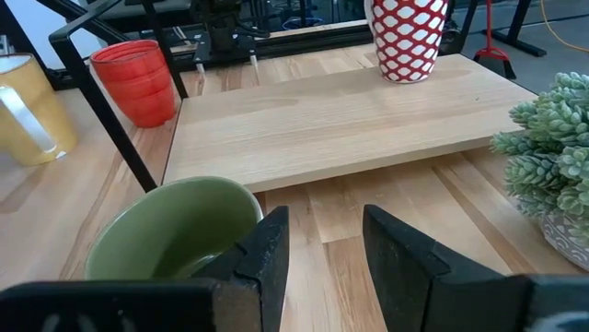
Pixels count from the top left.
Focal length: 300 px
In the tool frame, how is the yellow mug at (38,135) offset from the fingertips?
Left 322 mm, down 32 mm, forward 247 mm.
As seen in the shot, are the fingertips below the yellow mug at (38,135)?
Yes.
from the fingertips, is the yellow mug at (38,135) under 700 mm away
Yes.
